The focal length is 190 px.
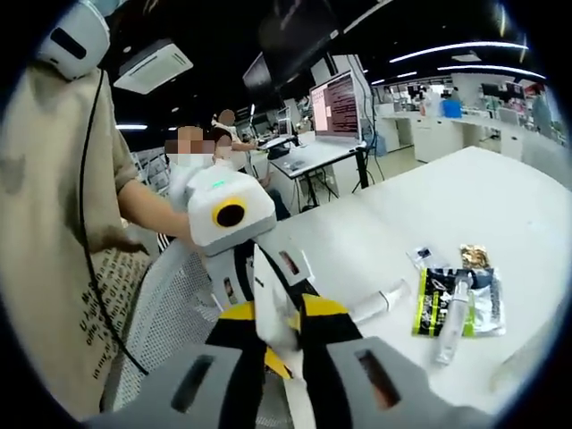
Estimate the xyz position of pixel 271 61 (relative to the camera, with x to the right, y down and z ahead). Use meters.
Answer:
(-0.057, -0.694, 0.643)

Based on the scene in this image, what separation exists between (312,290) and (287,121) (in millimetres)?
1457

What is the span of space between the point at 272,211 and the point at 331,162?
1.267ft

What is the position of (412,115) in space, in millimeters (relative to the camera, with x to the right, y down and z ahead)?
(2059, -1573, 2170)

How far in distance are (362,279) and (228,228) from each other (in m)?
0.23

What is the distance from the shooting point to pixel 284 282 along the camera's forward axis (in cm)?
15.5

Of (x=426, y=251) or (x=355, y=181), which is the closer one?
(x=426, y=251)

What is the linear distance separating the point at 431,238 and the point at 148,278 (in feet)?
1.52

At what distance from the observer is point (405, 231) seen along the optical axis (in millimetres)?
324

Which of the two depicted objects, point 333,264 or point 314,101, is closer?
point 333,264

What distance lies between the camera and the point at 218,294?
0.14m

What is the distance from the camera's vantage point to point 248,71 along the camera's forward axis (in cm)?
127.2

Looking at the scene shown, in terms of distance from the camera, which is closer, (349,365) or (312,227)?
(349,365)

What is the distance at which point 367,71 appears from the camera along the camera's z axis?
357.2cm

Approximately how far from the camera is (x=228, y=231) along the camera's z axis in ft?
0.49

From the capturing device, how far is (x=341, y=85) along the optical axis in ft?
1.55

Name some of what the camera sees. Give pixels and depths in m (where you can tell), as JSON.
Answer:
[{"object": "small bottle", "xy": [450, 326]}, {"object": "sachets", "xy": [438, 304]}, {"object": "small white tube", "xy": [380, 301], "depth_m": 0.197}]

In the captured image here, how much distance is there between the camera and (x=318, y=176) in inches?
87.41
